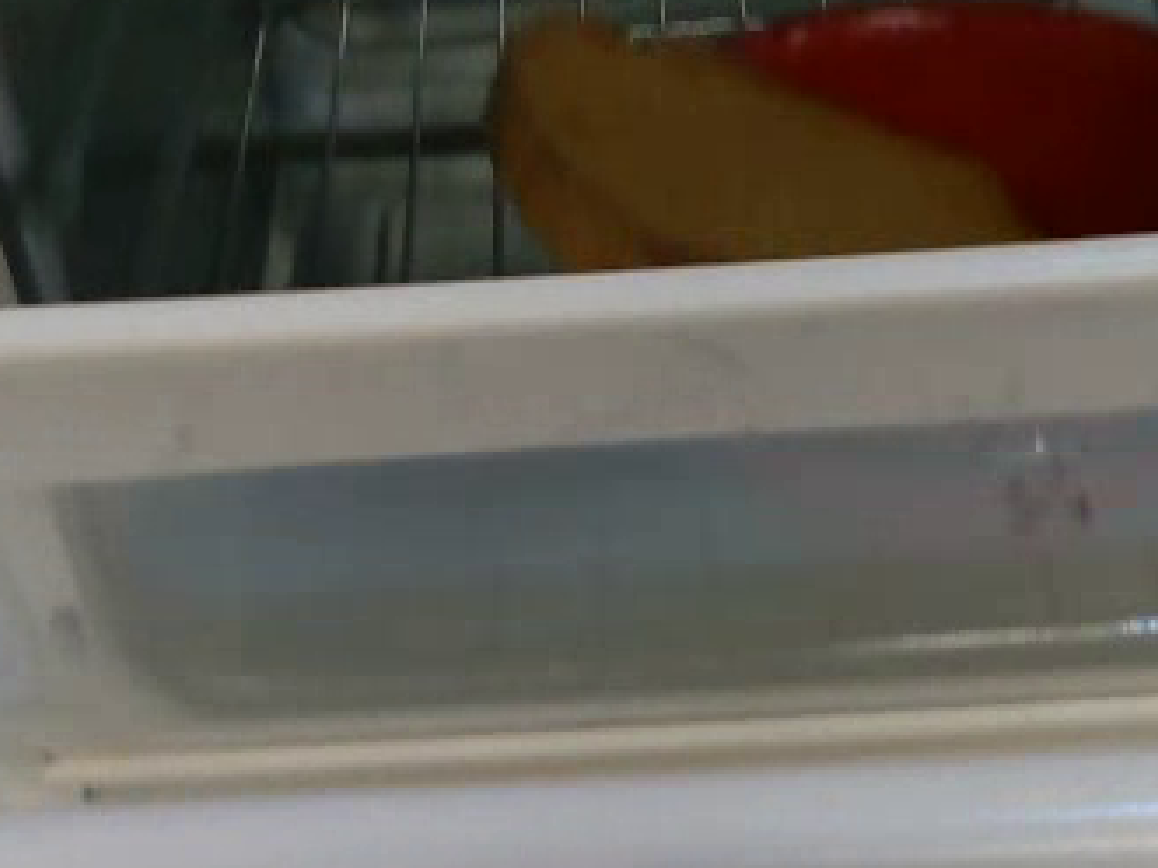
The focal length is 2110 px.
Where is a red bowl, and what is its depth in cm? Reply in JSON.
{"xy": [1110, 127], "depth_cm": 47.5}
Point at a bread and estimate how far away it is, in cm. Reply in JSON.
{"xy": [638, 148], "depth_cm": 41.0}
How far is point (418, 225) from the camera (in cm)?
58.2
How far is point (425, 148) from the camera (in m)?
0.601
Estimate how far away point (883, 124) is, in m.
0.485
